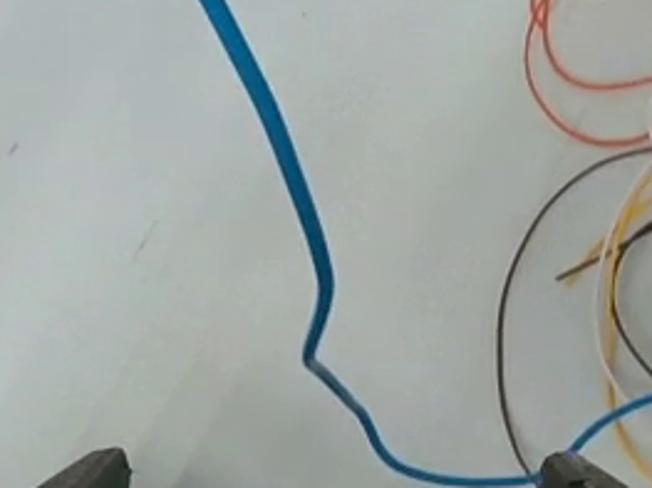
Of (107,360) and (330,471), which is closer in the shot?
(330,471)

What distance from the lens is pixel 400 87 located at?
0.47m

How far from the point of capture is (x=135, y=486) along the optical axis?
1.472 feet

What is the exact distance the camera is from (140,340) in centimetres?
48.6

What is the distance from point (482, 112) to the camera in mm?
446

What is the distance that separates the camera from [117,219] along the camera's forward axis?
530 mm

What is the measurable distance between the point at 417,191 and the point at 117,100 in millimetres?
214

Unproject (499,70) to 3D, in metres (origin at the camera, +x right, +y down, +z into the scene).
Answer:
(0.079, -0.078, 0.452)

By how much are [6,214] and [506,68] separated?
30.5cm

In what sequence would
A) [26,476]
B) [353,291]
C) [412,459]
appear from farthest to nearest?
[26,476] > [353,291] > [412,459]

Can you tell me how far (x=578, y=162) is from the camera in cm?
41.2

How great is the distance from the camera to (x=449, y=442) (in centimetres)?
38.4

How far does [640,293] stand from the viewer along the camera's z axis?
0.37 metres

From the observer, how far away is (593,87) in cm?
42.3

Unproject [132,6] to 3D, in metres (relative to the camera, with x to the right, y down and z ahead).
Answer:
(-0.116, -0.140, 0.602)

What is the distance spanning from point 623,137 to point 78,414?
0.29m

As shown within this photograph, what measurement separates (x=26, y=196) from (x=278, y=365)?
0.725 ft

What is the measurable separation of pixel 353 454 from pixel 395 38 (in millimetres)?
209

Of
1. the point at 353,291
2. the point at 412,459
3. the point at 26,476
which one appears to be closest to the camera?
the point at 412,459

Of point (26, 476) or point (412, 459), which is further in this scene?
point (26, 476)

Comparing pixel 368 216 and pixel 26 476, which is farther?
pixel 26 476

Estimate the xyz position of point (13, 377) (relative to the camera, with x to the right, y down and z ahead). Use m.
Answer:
(-0.168, 0.072, 0.518)

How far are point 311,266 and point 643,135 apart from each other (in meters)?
0.16
